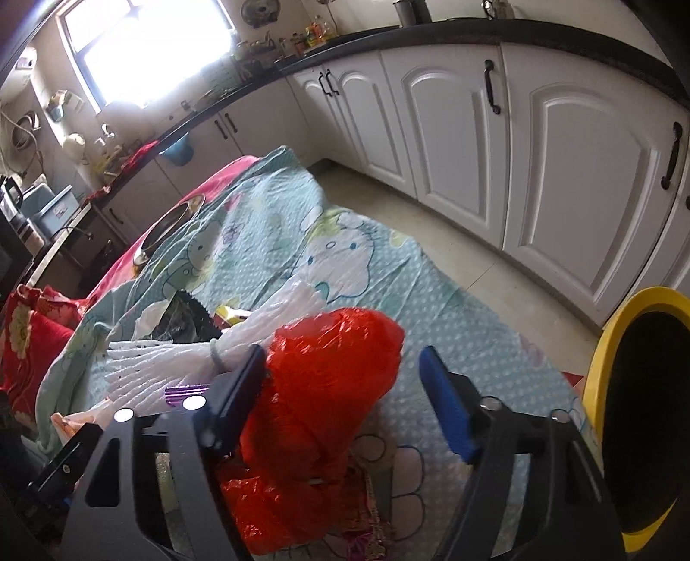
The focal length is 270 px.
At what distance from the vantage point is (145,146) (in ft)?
3.141

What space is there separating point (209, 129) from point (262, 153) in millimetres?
344

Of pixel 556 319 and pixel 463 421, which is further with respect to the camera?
pixel 556 319

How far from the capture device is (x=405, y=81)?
0.570 m

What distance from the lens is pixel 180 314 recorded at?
16.1 cm

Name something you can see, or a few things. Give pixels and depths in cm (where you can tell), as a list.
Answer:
- red plastic bag (337, 367): 9.2 cm
- black liner (647, 417)
- purple wrapper (185, 393)

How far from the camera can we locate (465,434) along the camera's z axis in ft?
0.207

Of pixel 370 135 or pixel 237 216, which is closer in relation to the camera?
pixel 237 216

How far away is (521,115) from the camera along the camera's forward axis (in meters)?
0.363

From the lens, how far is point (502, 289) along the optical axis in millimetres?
736

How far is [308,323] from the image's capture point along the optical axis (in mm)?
101

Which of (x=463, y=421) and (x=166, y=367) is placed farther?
(x=166, y=367)

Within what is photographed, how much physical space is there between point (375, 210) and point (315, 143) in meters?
0.646

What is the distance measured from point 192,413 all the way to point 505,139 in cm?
66.7

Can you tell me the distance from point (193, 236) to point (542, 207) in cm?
69.3

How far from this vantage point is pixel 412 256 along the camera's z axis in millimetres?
201

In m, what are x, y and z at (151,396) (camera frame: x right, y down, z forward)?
(-0.101, 0.059, 0.103)

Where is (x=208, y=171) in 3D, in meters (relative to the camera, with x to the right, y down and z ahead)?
(-0.723, -0.603, 1.204)
